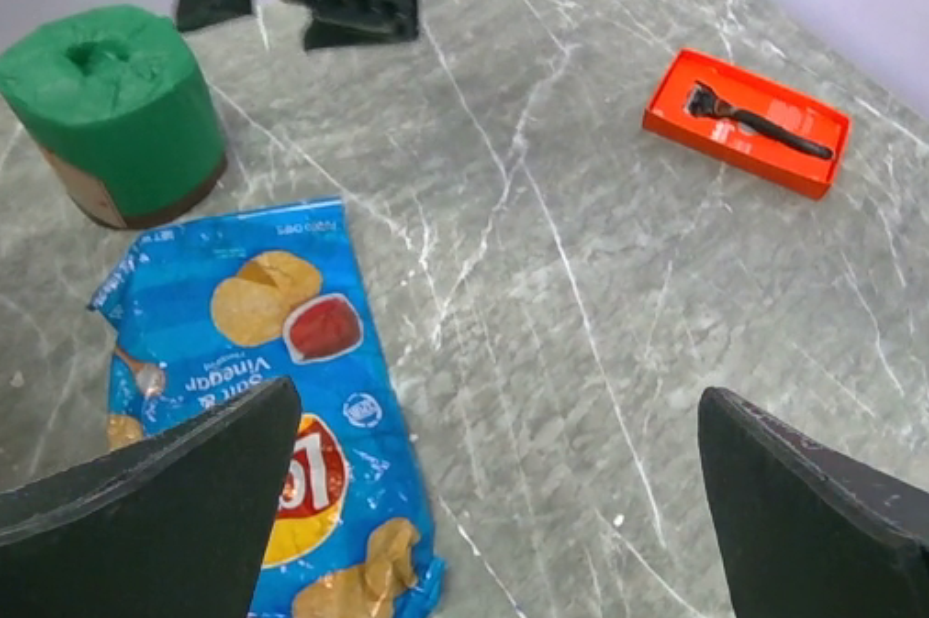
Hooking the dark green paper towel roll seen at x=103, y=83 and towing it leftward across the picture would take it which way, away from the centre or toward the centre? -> away from the centre
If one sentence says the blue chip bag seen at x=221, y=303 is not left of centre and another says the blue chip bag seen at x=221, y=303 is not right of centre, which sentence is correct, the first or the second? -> the second
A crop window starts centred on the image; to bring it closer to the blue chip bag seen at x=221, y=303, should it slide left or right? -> left
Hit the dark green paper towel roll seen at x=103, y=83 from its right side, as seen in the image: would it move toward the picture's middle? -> no
